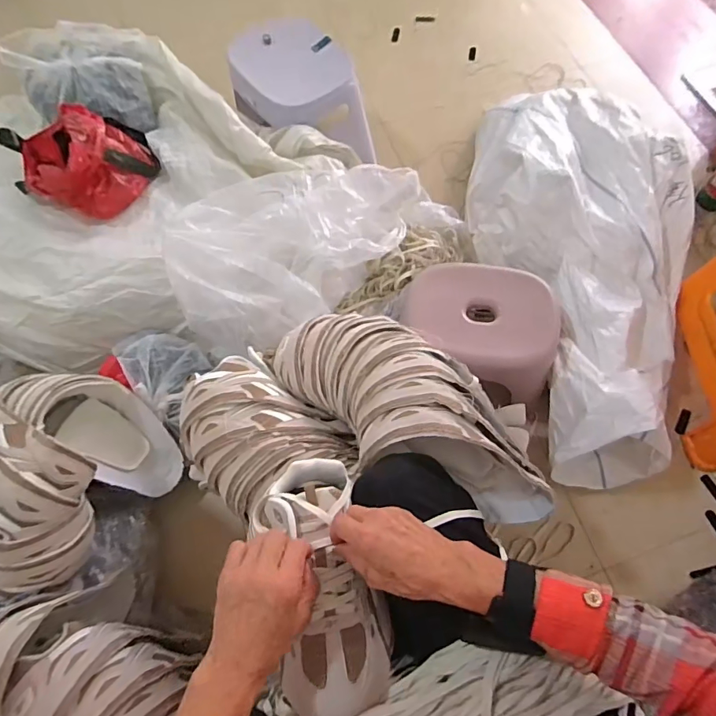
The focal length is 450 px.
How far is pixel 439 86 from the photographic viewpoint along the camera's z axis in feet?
4.478

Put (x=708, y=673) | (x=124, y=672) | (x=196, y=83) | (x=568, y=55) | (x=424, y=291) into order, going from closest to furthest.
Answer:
(x=708, y=673) → (x=124, y=672) → (x=424, y=291) → (x=196, y=83) → (x=568, y=55)

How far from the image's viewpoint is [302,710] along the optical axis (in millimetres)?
373

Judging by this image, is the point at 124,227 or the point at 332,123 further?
the point at 332,123

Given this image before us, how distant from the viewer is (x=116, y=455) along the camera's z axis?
2.740ft

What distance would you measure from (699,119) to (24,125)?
1.664 meters

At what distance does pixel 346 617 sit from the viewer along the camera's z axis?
40.5 cm

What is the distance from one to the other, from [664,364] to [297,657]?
0.803 metres

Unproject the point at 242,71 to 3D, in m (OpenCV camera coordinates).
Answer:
(-0.237, -0.601, 1.037)

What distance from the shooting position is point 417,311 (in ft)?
2.668

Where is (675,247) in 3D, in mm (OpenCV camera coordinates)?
(649, -221, 890)

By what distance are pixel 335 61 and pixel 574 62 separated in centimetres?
76.2

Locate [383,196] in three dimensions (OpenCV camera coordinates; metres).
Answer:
(0.056, -0.310, 0.911)

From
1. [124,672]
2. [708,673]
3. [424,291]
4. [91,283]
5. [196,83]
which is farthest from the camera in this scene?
[196,83]

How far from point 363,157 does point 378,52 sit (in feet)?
1.798

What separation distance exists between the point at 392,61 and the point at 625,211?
3.042 ft

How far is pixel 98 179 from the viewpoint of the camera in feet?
3.063

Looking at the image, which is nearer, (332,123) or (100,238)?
(100,238)

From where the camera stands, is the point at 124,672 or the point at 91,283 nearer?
the point at 124,672

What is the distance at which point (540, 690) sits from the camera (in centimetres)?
34.9

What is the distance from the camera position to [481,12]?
1.435 m

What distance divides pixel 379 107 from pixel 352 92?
37.8cm

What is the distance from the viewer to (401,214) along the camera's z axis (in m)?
0.955
